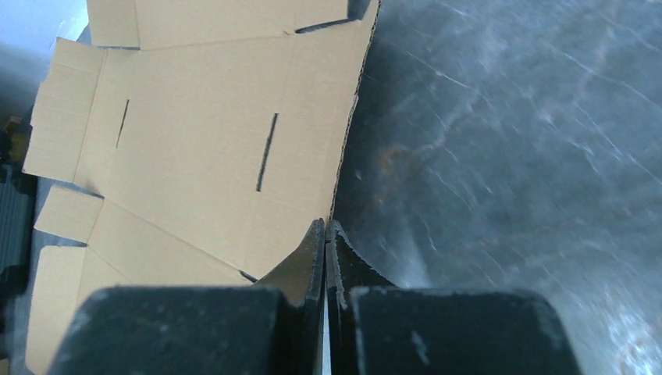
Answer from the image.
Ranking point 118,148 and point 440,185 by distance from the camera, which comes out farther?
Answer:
Point 118,148
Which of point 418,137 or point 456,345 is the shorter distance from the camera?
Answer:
Point 456,345
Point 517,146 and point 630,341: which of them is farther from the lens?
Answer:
Point 517,146
